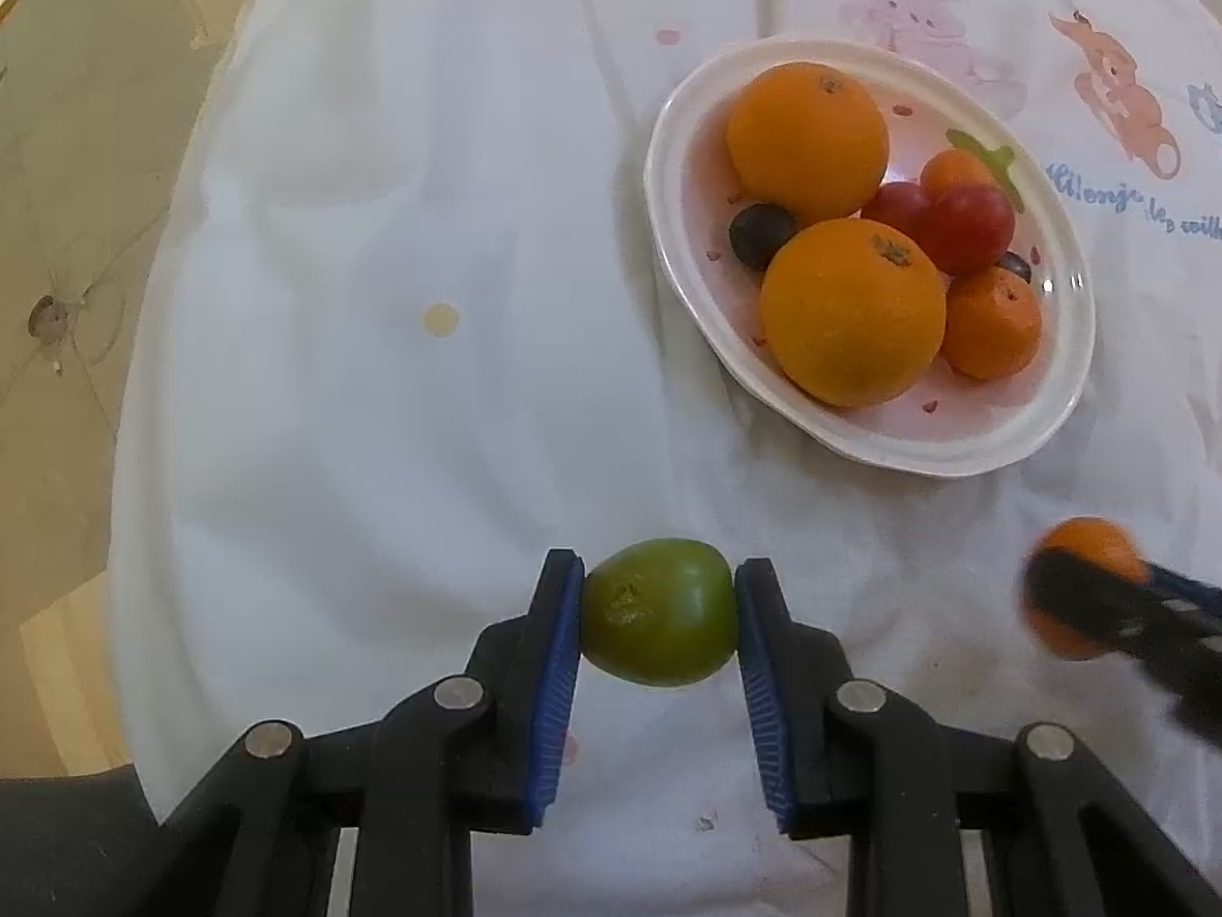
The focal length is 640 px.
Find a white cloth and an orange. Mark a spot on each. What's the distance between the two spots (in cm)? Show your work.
White cloth: pixel (431, 110), depth ≈ 19.5 cm
Orange: pixel (850, 297), depth ≈ 17.9 cm
Difference across the image ≈ 15.3 cm
Depth difference = 19.5 − 17.9 = 1.6 cm
Straight-line distance = √(difference across the image² + depth difference²) = √(15.3² + 1.6²) = 15.4 cm
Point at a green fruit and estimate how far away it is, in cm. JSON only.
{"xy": [661, 620], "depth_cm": 10.5}
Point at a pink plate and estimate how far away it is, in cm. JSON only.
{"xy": [949, 424], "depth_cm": 21.6}
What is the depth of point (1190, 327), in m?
0.25
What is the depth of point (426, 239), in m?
0.18
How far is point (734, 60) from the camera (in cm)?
23.1
